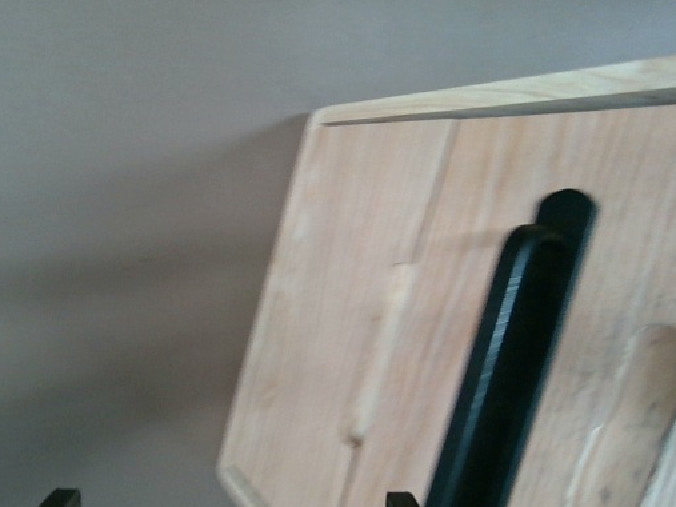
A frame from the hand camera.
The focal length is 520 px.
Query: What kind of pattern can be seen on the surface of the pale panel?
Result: Wood grain
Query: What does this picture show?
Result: A tilted, slightly blurry close-up of a pale wooden panel with a black handle, against a plain grey surface.
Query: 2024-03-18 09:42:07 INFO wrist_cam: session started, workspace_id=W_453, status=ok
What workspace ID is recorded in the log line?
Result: W_453
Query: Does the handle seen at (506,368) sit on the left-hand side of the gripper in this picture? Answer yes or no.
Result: no
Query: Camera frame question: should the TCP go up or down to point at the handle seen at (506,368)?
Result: up
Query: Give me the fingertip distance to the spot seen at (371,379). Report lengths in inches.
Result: 7.1 inches
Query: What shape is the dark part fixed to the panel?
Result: Long with a rounded end
